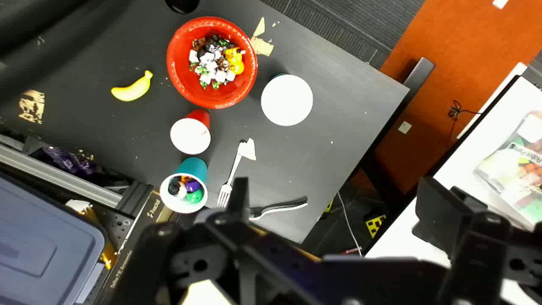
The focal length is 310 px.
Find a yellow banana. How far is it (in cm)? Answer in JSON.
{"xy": [133, 87], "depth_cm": 65.0}
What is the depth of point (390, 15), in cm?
139.4
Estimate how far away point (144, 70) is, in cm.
66.2
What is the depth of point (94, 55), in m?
0.645
